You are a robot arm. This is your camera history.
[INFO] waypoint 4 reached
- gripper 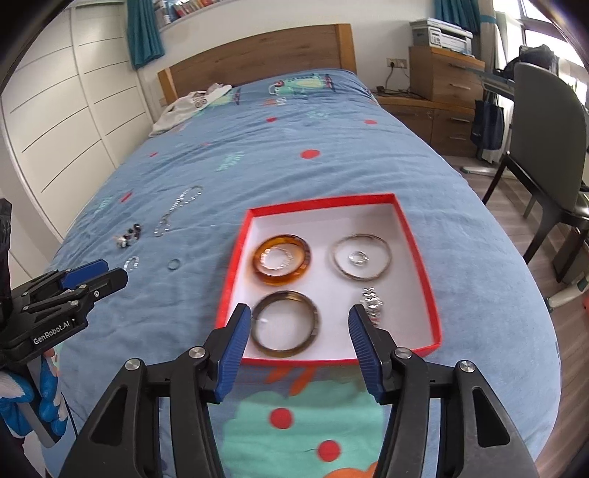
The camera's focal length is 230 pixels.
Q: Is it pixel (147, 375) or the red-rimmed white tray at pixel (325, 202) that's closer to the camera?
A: Pixel (147, 375) is closest.
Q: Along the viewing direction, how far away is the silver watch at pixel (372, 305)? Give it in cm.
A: Approximately 22.0 centimeters.
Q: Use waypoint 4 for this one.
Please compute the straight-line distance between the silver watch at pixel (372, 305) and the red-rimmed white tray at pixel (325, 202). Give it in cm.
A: Around 14.8 centimeters.
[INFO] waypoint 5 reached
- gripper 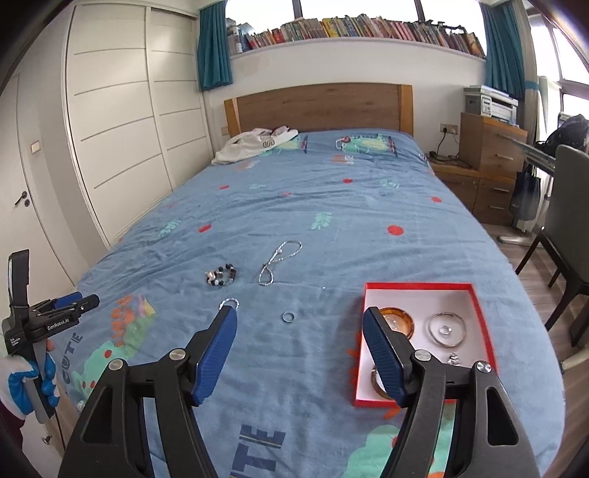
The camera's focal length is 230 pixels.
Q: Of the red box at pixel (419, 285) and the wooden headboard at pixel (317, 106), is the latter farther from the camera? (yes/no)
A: yes
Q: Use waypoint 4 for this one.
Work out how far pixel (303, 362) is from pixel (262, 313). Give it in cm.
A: It comes to 8.7 centimeters.
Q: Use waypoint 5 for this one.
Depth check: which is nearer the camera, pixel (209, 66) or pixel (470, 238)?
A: That would be pixel (470, 238).
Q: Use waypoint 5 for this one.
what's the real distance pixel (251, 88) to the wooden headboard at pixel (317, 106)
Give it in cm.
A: About 61.8 centimeters apart.
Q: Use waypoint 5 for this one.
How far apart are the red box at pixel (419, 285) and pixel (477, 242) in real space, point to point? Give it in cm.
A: Around 30.3 centimeters.
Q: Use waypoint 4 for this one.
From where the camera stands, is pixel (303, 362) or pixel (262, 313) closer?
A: Should be pixel (303, 362).
